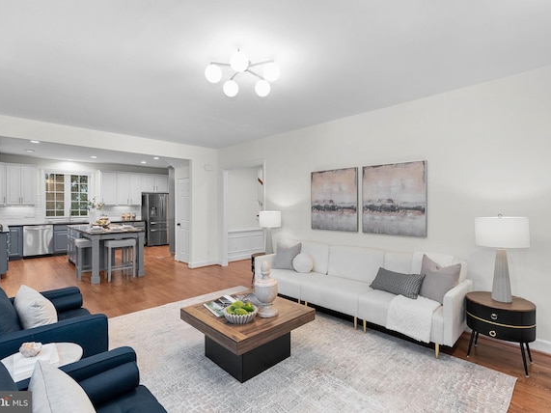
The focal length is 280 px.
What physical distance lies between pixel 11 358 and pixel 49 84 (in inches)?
108

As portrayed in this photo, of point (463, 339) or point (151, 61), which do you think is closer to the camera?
point (151, 61)

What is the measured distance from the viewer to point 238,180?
7526mm

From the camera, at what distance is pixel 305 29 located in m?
2.12

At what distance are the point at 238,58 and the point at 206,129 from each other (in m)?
2.91

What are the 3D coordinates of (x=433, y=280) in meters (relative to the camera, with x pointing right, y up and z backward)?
(1.65, -0.77, -2.97)

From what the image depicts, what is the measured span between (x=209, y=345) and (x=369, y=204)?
271 cm

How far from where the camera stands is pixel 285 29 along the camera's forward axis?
2120mm

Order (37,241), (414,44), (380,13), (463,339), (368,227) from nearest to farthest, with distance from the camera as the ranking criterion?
(380,13) < (414,44) < (463,339) < (368,227) < (37,241)

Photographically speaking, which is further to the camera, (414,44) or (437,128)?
(437,128)

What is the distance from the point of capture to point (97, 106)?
12.2 ft

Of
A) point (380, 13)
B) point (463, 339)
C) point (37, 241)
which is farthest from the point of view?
point (37, 241)

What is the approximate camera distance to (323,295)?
3.51 meters

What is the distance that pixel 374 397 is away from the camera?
2.13 m

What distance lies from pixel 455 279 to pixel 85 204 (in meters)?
9.41

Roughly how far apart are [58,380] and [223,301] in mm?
1773

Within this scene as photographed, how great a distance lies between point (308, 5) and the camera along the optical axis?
73.3 inches

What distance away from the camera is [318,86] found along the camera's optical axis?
10.4 feet

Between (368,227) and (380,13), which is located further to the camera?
(368,227)

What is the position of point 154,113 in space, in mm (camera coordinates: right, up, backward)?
(-1719, 1325, -4037)

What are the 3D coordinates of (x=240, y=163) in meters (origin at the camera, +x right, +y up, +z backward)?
(-0.75, 0.92, -6.10)

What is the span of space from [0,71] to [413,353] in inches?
191

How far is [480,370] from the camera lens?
248 centimetres
